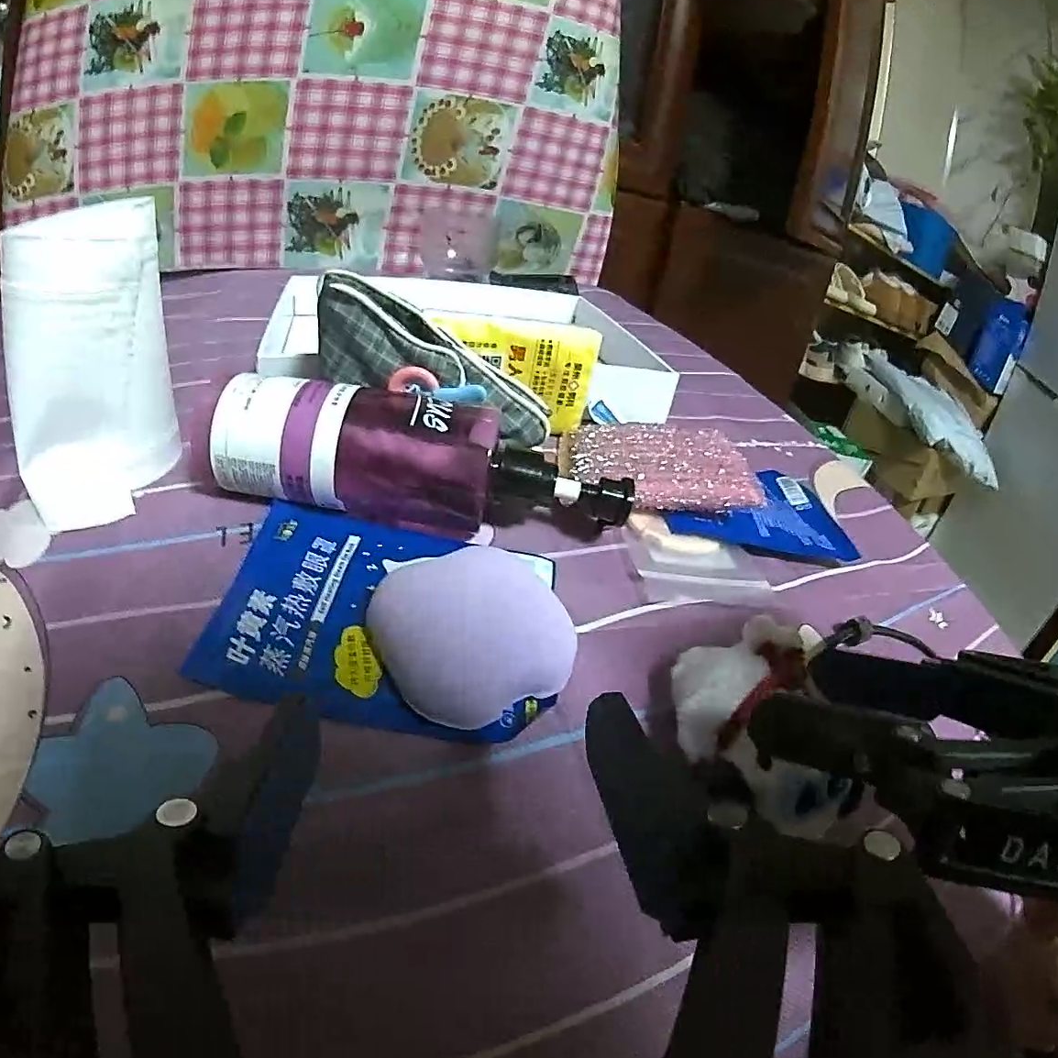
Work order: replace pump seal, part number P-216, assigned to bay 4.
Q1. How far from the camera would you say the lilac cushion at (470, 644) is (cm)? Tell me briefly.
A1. 17.2 centimetres from the camera.

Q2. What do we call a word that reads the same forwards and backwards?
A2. A word that reads the same in both directions is called a palindrome.

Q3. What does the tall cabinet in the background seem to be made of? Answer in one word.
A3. Wood

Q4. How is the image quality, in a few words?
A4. Slightly soft, with some overexposed white areas

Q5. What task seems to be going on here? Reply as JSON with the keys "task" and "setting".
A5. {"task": "picking up or sorting objects with a gripper", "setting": "a cluttered table indoors"}

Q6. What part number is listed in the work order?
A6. The part number listed is P-216.

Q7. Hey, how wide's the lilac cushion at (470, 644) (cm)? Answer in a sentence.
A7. I'd say 6.5 centimetres.

